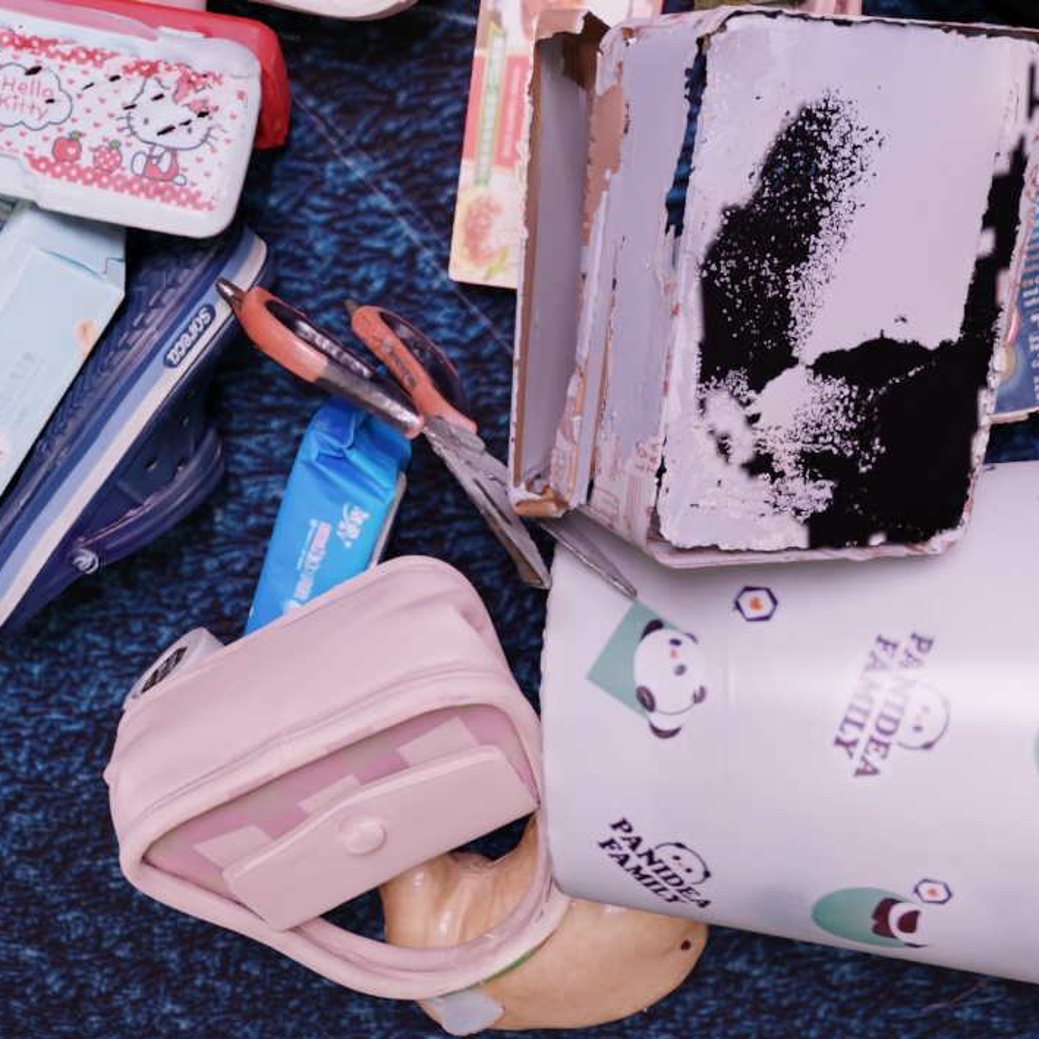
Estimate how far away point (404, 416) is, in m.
0.558
